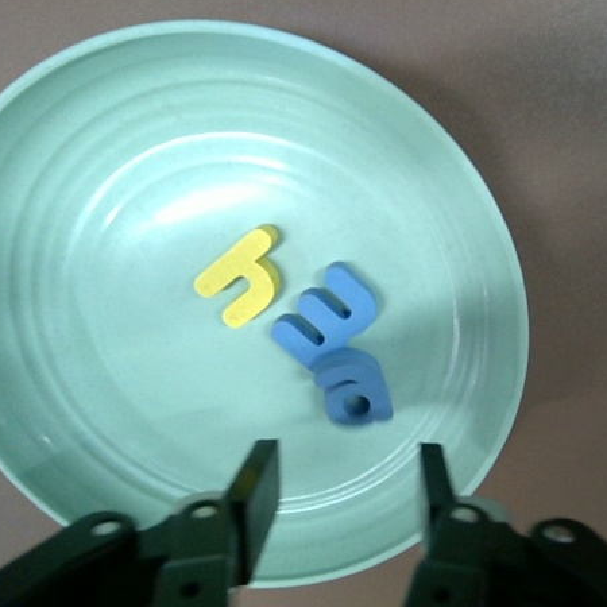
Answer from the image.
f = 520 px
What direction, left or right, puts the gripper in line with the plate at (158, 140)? Left.
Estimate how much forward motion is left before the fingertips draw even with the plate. Roughly 2.0 centimeters.
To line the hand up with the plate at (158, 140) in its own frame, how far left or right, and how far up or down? Left: 6.4 centimeters, then up: 11.1 centimeters.
